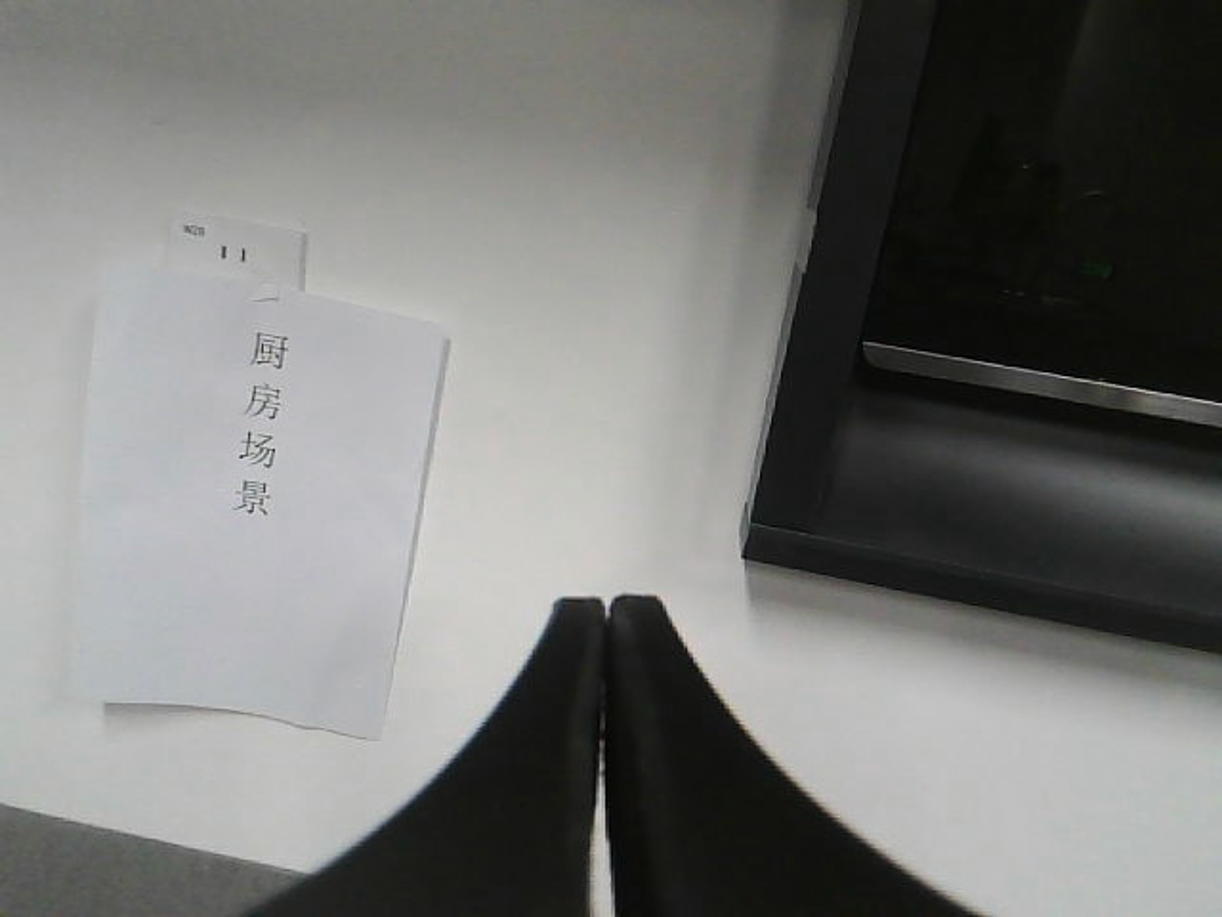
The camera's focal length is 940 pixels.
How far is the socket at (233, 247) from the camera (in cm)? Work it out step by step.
Real span ≈ 8.4 cm
Opposite edges: (170, 238), (303, 259)
Apparent span = √((303 - 170)² + (259 - 238)²) = 135 px
Depth = focal length × real span / apparent span = 940 × 8.4 / 135 = 58.5 cm
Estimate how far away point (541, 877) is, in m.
0.061
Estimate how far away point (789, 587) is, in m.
0.591
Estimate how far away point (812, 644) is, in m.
0.597
